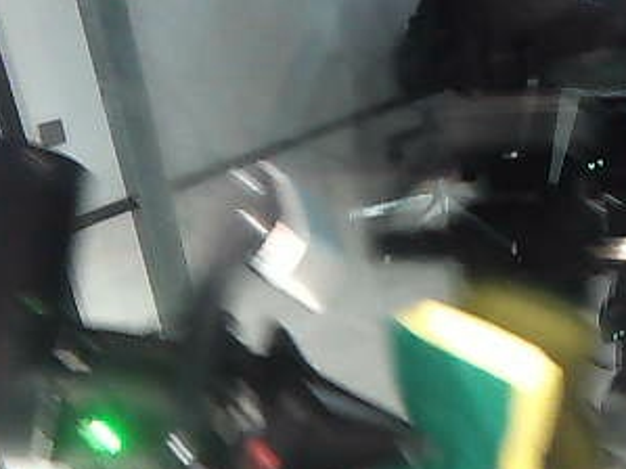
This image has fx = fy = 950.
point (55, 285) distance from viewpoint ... 351 millimetres
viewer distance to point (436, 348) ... 396 millimetres
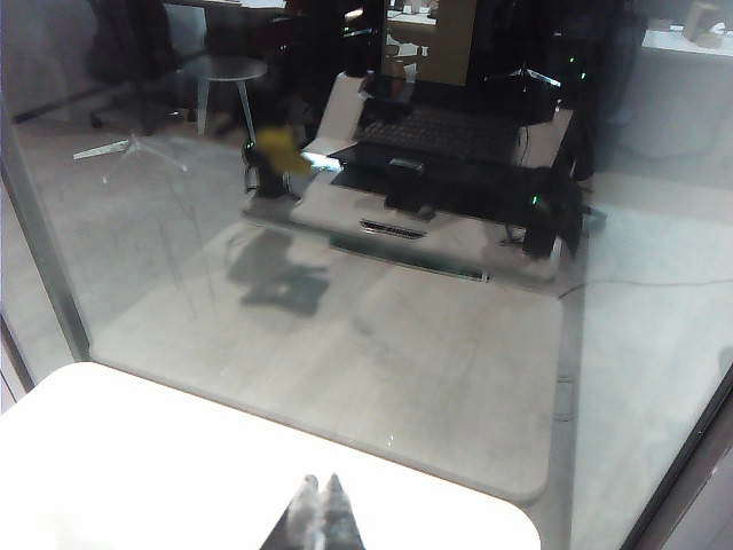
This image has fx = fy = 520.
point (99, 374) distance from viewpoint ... 784 millimetres
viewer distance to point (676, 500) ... 563 millimetres
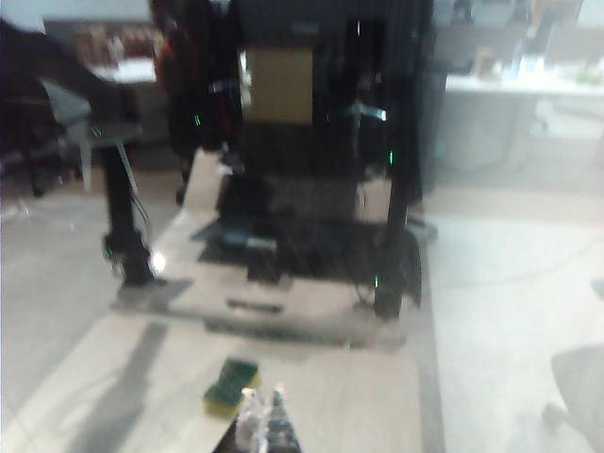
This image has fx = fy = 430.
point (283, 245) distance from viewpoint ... 1054 millimetres
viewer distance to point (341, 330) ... 939 millimetres
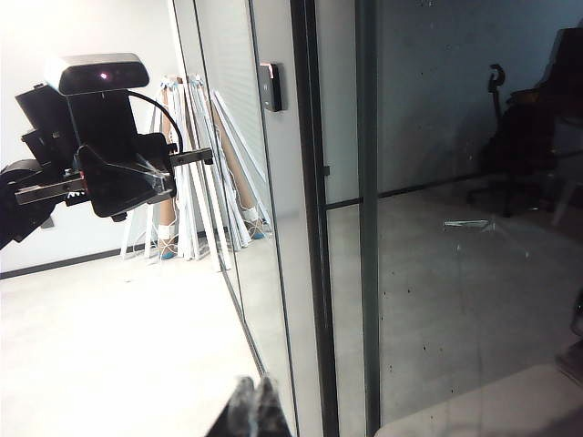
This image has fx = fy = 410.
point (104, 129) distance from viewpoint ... 364 millimetres
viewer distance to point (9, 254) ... 3278 millimetres
